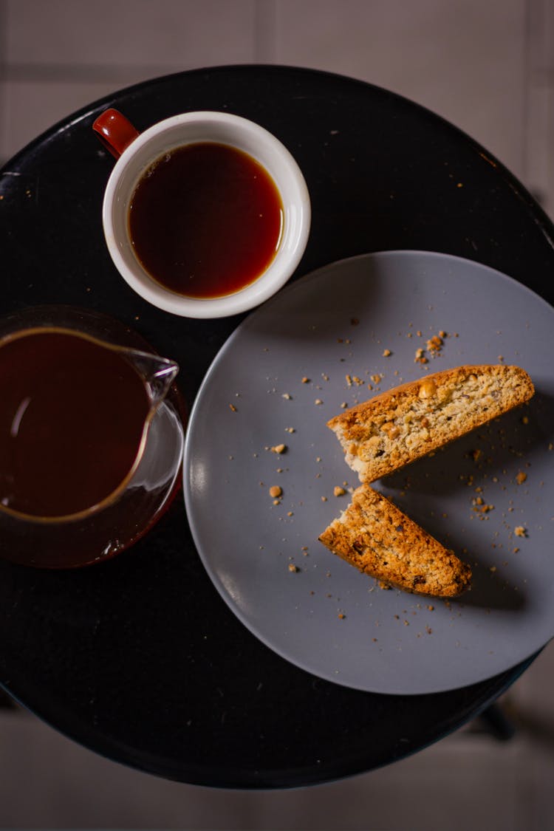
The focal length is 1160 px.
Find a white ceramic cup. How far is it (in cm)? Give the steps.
Location: (179, 137)
Opposite edges: (93, 125), (294, 269)
Span in pixels = sqrt((294 - 93)^2 + (269 - 125)^2) = 247 px
Physical span: about 10.6 cm
Depth = focal length * physical span / span in pixels = 1160 * 10.6 / 247 = 49.8 cm
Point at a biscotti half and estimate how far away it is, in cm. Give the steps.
Location: (425, 416)
Opposite edges: (344, 449), (528, 376)
Span in pixels = sqrt((528 - 344)^2 + (449 - 376)^2) = 198 px
Physical span: about 8.9 cm
Depth = focal length * physical span / span in pixels = 1160 * 8.9 / 198 = 52.1 cm
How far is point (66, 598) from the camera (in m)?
0.527
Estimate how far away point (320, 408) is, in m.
0.526
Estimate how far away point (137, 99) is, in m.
0.529
